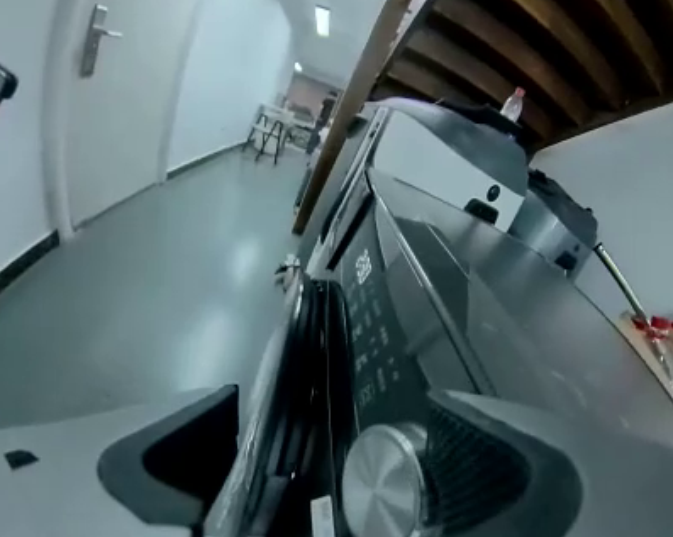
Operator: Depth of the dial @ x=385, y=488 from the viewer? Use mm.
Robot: 89 mm
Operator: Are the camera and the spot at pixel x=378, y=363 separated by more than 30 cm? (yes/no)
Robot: no
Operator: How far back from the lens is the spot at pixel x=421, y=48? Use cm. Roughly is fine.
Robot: 104 cm
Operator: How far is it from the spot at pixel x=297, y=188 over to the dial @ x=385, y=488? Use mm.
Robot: 3073 mm
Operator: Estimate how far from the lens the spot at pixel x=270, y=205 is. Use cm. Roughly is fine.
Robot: 223 cm
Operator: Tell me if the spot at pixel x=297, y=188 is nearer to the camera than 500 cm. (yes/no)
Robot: yes
